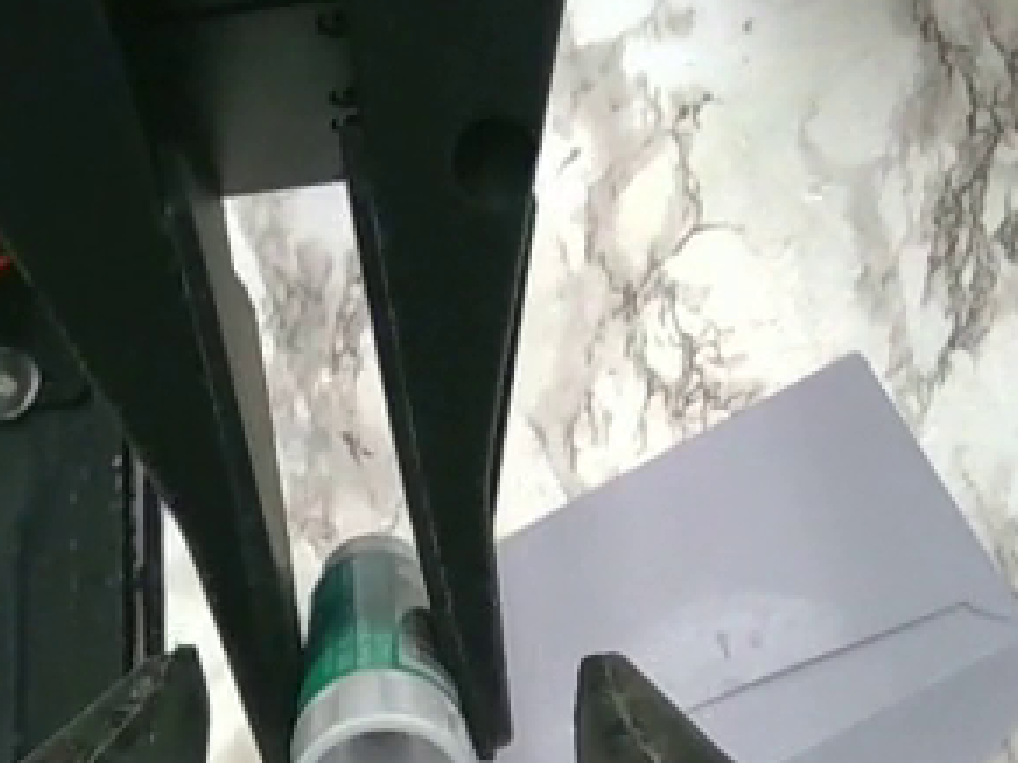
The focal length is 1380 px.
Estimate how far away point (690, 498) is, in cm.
48.1
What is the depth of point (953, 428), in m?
0.470
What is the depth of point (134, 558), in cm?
51.6
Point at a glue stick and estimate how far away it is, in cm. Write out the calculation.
Location: (379, 740)
Edges: (302, 710), (460, 710)
Size in pixels = 460 - 302 = 158 px
Physical size ≈ 1.7 cm
Distance from the camera = focal length * physical size / size in pixels = 1380 * 1.7 / 158 = 14.8 cm
